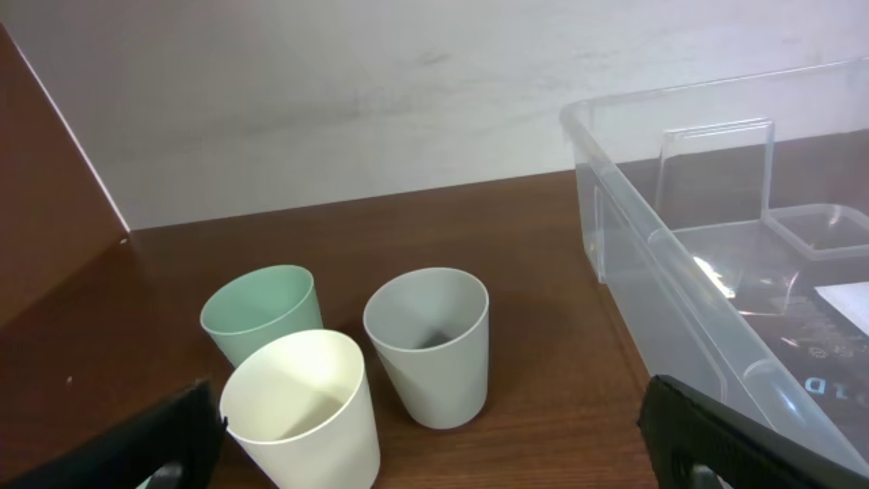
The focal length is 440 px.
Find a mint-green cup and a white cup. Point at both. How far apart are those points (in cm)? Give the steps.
Mint-green cup: pixel (264, 307), depth ≈ 34.6 cm
White cup: pixel (427, 310), depth ≈ 31.0 cm
Offset across the image ≈ 12.9 cm
Depth offset = 34.6 - 31.0 = 3.6 cm
Total distance = √(offset across the image² + depth offset²) = √(12.9² + 3.6²) = 13.4 cm
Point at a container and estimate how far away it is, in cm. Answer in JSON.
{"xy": [723, 163], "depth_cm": 39.5}
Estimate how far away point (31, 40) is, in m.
0.58
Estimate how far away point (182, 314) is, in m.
0.46
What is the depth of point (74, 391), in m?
0.39
